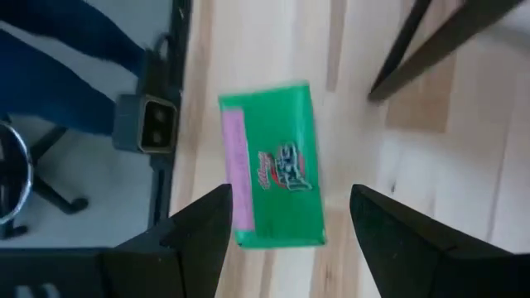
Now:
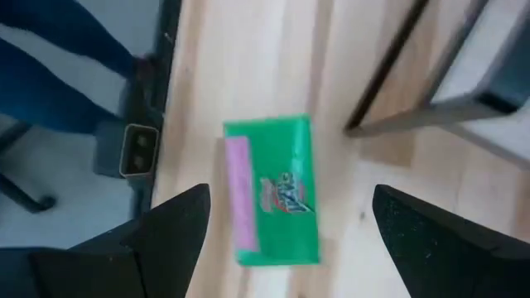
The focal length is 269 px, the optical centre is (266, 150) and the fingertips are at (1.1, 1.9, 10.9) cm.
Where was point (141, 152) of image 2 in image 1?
[159, 127]
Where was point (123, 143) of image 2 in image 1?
[140, 116]
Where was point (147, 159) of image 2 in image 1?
[166, 135]
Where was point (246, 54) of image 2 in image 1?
[261, 24]
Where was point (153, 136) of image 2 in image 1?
[171, 112]
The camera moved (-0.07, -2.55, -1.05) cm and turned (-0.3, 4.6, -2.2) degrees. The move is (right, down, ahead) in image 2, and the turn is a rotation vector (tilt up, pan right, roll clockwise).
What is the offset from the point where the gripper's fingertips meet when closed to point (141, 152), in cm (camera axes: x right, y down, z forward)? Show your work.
In image 1: (159, 127)
Lens distortion: small
With the camera's turn undone = (159, 127) rotated by (0.3, -4.6, 2.2) degrees = (134, 120)
Shift in y = 120 - 152 = -32 px
Pixels from centre = 120 - 150 = -30 px
Depth = (focal length * move down - pixels from centre * move ahead) / shift = (269 * (-2.55) - (-30) * (-1.05)) / (-32) = (-685.95 - 31.5) / (-32) = -717.45 / (-32) = 22.4 cm
Right of the camera = (x - centre x) * depth / focal length = (141 - 266) * 22.4 / 269 = -10.4 cm
Down from the camera = (y - centre y) * depth / focal length = (152 - 150) * 22.4 / 269 = 0.2 cm
From the fingertips = (right, down, depth) - fingertips = (-10.4, 0.2, 22.4) - (1.1, 1.9, 10.9) = (-11.5, -1.7, 11.5) cm
Between the fingers? no
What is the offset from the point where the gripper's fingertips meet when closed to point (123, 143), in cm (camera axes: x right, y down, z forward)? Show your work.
In image 1: (140, 116)
Lens distortion: small
With the camera's turn undone = (140, 116) rotated by (0.3, -4.6, 2.2) degrees = (114, 108)
Shift in y = 108 - 143 = -35 px
Pixels from centre = 108 - 150 = -42 px
Depth = (focal length * move down - pixels from centre * move ahead) / shift = (269 * (-2.55) - (-42) * (-1.05)) / (-35) = (-685.95 - 44.1) / (-35) = -730.05 / (-35) = 20.9 cm
Right of the camera = (x - centre x) * depth / focal length = (123 - 266) * 20.9 / 269 = -11.1 cm
Down from the camera = (y - centre y) * depth / focal length = (143 - 150) * 20.9 / 269 = -0.5 cm
From the fingertips = (right, down, depth) - fingertips = (-11.1, -0.5, 20.9) - (1.1, 1.9, 10.9) = (-12.2, -2.4, 10.0) cm
Between the fingers? no
